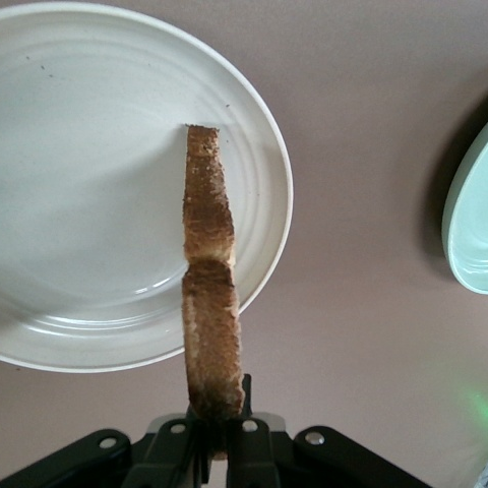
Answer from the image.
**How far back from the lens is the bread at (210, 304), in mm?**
111

